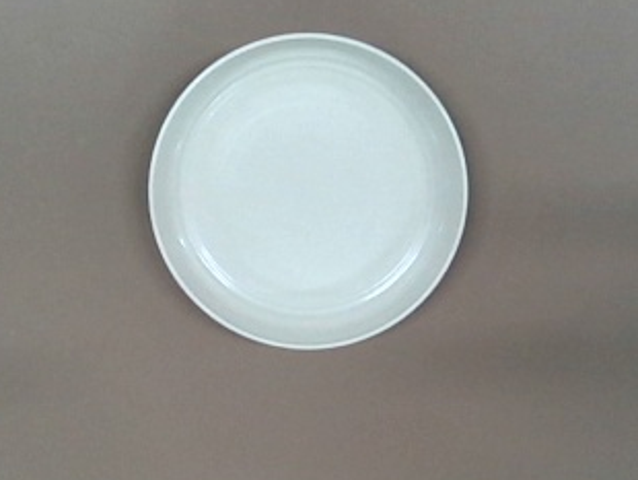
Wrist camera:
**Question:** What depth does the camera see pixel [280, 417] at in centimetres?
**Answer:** 56 cm

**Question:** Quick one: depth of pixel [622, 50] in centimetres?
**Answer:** 50 cm

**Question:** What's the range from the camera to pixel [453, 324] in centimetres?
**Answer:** 55 cm

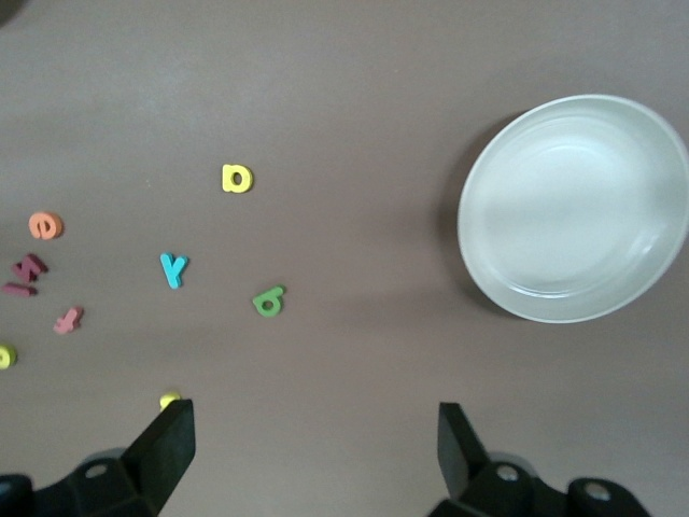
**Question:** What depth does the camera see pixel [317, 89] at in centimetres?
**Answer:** 36 cm

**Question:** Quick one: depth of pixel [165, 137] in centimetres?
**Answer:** 37 cm

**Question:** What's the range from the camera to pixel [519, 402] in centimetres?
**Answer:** 43 cm

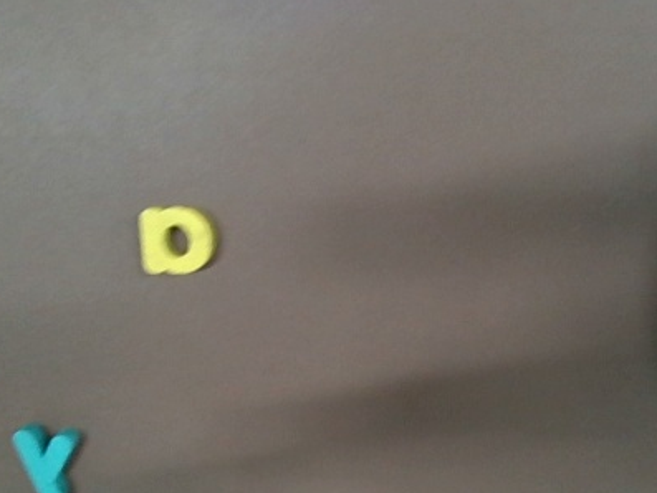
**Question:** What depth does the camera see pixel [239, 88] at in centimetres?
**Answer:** 23 cm

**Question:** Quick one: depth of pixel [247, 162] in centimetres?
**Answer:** 24 cm

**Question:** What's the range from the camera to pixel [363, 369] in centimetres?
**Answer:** 25 cm

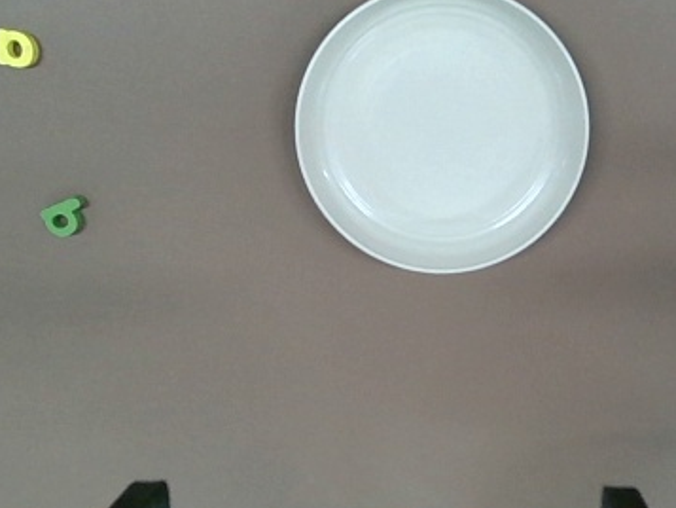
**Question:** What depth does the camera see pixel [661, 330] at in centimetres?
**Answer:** 54 cm

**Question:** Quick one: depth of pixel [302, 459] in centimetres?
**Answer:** 62 cm

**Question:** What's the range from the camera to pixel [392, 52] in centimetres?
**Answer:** 49 cm

